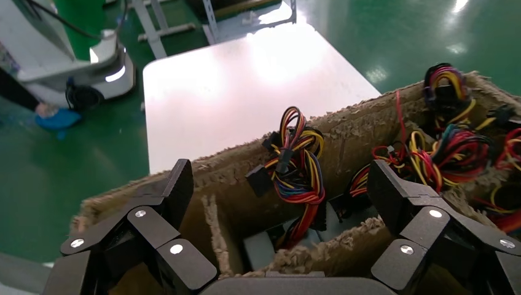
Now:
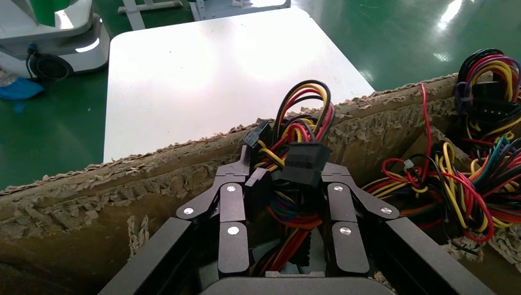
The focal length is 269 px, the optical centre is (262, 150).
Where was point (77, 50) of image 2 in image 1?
[106, 79]
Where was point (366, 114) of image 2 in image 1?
[357, 116]
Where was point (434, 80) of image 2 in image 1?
[406, 87]
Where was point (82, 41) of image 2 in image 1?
[110, 70]
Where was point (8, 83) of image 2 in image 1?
[51, 114]
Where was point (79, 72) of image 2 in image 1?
[109, 99]
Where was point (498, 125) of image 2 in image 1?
[453, 116]
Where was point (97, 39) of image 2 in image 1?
[123, 67]
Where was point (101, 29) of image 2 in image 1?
[125, 57]
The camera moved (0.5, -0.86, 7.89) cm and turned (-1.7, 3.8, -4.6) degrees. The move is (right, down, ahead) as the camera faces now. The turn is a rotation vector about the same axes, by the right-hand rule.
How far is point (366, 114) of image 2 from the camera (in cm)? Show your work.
In image 1: (357, 116)
Lens distortion: small
Without the rotation = (357, 116) rotated by (1.7, -3.8, 4.6) degrees = (340, 116)
Disparity in x = 340 − 366 = -26 px
Pixels from centre = 340 − 262 = 78 px
Depth = (focal length × move right − pixels from centre × move ahead) ÷ disparity = (269 × 0.5 − 78 × 7.89) ÷ (-26) = (134.5 − 615.42) ÷ (-26) = -480.92 ÷ (-26) = 18.5 cm
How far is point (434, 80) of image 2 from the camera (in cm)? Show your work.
In image 1: (406, 87)
Lens distortion: small
Without the rotation = (406, 87) rotated by (1.7, -3.8, 4.6) degrees = (389, 92)
Disparity in x = 389 − 434 = -45 px
Pixels from centre = 389 − 262 = 127 px
Depth = (focal length × move right − pixels from centre × move ahead) ÷ disparity = (269 × 0.5 − 127 × 7.89) ÷ (-45) = (134.5 − 1002.03) ÷ (-45) = -867.53 ÷ (-45) = 19.3 cm
